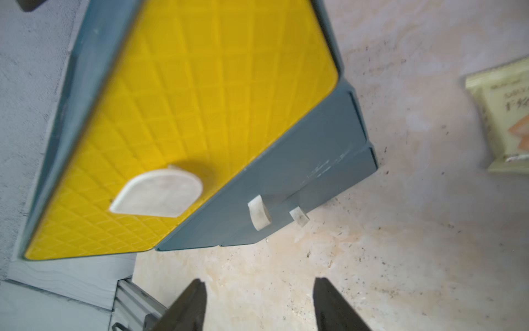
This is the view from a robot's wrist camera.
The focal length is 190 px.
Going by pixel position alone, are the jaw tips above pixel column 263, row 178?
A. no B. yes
A
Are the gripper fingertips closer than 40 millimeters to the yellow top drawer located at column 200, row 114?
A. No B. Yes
A
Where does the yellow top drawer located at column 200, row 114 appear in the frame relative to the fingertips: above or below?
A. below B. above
B
